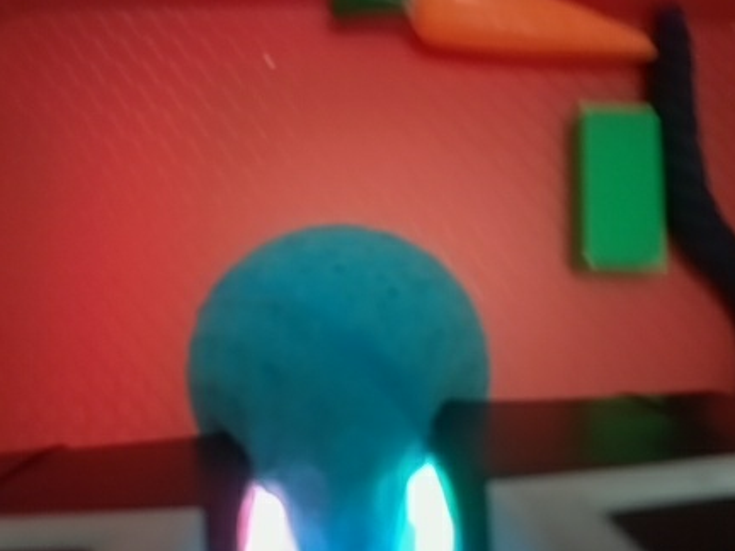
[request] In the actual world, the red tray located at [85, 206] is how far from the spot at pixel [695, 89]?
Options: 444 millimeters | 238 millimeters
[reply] 238 millimeters
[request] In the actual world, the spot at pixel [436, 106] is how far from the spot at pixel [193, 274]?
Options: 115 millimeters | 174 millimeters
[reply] 115 millimeters
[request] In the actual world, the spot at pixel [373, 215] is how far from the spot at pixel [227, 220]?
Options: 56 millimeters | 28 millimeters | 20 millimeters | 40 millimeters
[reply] 56 millimeters
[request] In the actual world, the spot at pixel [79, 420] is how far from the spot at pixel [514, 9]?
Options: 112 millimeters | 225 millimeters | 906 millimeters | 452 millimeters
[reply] 225 millimeters
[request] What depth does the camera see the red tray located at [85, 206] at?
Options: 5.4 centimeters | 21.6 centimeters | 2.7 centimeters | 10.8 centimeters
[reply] 21.6 centimeters
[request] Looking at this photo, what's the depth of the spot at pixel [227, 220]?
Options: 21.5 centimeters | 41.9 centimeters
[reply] 21.5 centimeters
